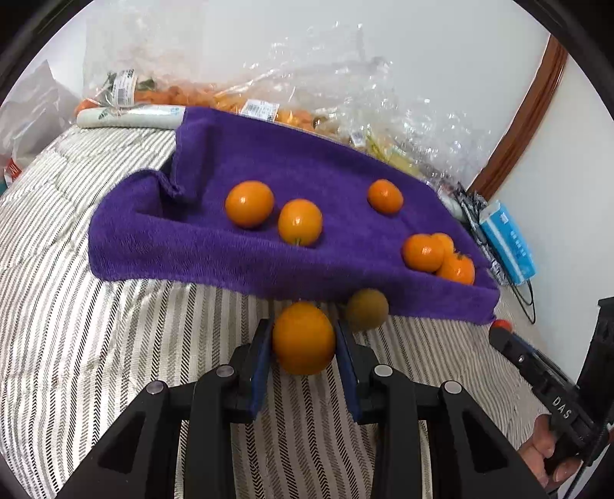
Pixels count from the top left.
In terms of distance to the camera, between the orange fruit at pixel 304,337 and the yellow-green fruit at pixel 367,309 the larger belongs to the yellow-green fruit.
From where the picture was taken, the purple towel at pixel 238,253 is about 12cm away.
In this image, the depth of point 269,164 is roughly 23cm.
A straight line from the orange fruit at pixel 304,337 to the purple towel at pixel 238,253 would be 5cm long.
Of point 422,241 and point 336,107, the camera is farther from point 336,107.
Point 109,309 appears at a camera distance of 10cm.
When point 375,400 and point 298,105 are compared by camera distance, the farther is point 298,105.
